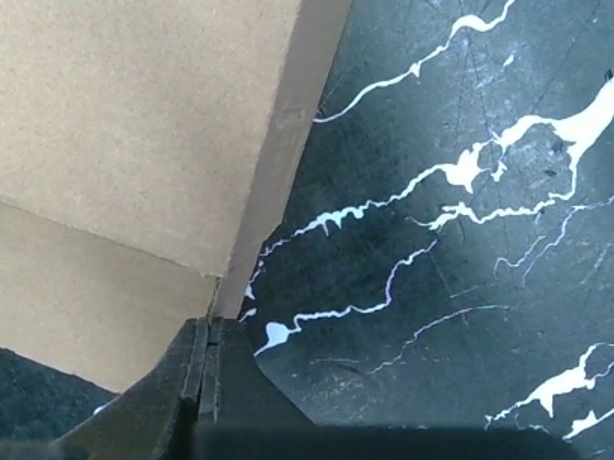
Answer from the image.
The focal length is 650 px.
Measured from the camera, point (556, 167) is 173 mm away.
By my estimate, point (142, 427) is 80 mm from the camera.
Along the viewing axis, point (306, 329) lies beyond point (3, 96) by 68 mm.
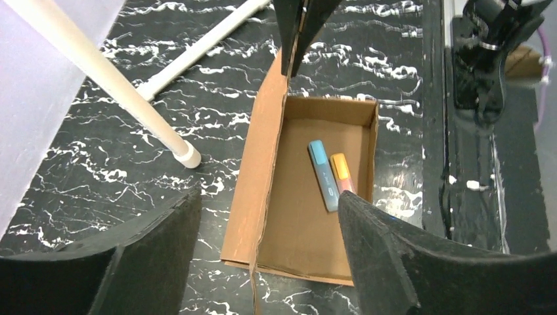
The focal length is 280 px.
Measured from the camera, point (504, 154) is 421 mm away.
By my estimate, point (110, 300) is 65 mm from the camera.
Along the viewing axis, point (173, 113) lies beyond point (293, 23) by 355 mm.
